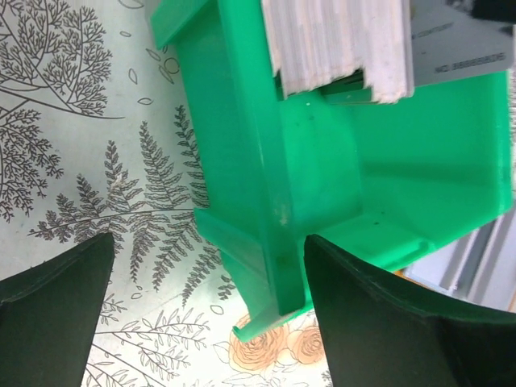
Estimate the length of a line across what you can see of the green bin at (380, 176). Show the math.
Actual span: about 13.3 cm
Edges: (203, 170), (507, 101)
Apparent span = sqrt((507 - 203)^2 + (170 - 101)^2) = 312 px
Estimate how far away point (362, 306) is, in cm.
9.3
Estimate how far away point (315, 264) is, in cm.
13.4
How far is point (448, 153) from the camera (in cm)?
16.2
